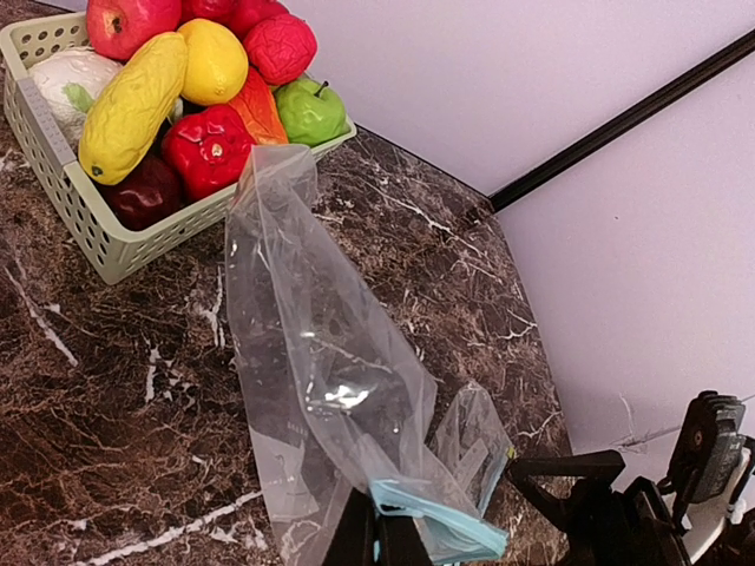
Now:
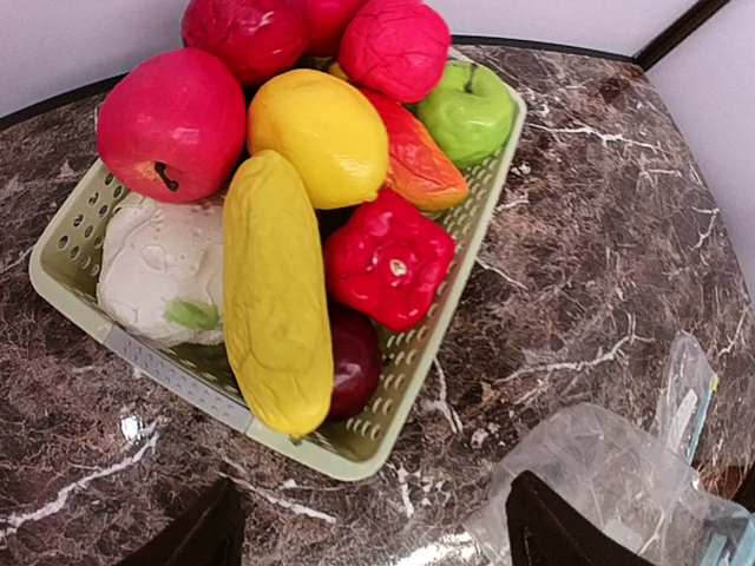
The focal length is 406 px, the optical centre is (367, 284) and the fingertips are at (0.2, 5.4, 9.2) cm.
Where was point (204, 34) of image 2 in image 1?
out of view
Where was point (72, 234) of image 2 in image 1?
[33, 40]
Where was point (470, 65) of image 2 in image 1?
[323, 84]
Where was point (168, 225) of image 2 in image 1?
[94, 61]
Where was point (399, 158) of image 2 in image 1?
[249, 107]
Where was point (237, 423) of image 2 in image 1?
[63, 159]
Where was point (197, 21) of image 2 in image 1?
out of view
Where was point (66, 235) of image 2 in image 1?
[31, 35]
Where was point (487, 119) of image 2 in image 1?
[319, 113]
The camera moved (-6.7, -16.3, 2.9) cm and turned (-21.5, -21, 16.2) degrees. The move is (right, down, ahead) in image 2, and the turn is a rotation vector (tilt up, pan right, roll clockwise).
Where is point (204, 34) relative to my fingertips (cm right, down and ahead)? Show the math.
In image 1: out of view, so can't triangulate
Depth by eye ≈ 16.5 cm
Right of the camera ≈ -8.2 cm
Down from the camera ≈ -12.5 cm
Offset = (right, down, depth) - fingertips = (-8.2, -12.5, 16.5) - (0.2, 5.4, 9.2) = (-8.4, -17.9, 7.3) cm
If I closed now, would that point be between the fingertips? no
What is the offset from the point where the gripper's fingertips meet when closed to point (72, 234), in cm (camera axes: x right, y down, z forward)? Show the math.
In image 1: (33, 40)
Lens distortion: too large to triangulate
Depth by eye ≈ 18.1 cm
Right of the camera ≈ -16.2 cm
Down from the camera ≈ -2.8 cm
Offset = (right, down, depth) - fingertips = (-16.2, -2.8, 18.1) - (0.2, 5.4, 9.2) = (-16.4, -8.2, 8.9) cm
If I closed now, would that point be between the fingertips? no
